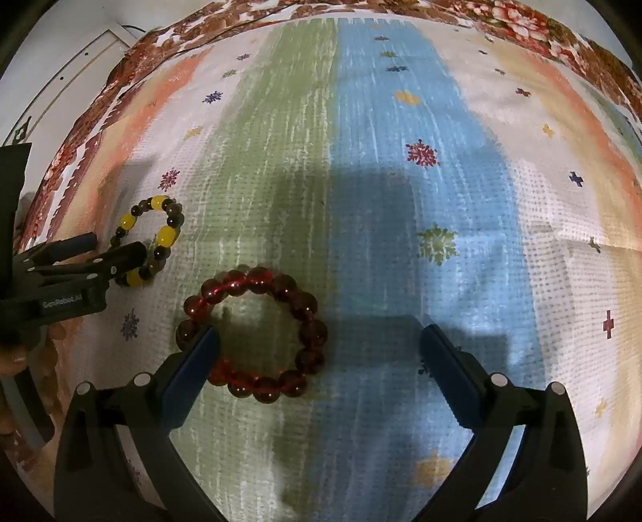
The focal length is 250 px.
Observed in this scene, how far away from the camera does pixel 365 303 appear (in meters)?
0.112

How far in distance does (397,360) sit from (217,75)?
1.156 ft

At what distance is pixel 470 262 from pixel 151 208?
0.721ft

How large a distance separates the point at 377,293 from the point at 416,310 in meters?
0.020

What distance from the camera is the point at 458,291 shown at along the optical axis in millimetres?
105

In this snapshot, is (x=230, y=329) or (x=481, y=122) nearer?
(x=230, y=329)

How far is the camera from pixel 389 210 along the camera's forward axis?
0.126m

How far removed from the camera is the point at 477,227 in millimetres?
113

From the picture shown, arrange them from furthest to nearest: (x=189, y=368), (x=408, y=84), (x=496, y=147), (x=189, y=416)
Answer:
(x=408, y=84), (x=496, y=147), (x=189, y=416), (x=189, y=368)

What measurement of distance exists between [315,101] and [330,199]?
0.331 feet

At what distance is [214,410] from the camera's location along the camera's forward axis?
103 mm

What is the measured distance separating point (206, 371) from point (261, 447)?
49 millimetres

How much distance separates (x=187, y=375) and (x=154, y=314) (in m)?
0.079

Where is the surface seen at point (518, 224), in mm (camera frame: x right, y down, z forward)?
(115, -21, 108)

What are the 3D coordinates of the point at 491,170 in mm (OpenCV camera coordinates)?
(109, -58, 123)

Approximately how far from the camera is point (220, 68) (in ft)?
0.780

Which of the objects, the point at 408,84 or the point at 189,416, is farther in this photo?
the point at 408,84

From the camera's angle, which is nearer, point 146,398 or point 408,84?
point 146,398

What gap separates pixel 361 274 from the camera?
0.118 metres

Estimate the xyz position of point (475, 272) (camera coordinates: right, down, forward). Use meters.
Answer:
(0.078, 0.006, 0.106)

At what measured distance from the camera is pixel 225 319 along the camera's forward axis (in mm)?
121

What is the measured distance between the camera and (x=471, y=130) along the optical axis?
137 millimetres

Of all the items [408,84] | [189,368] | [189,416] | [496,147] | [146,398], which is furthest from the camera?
[408,84]
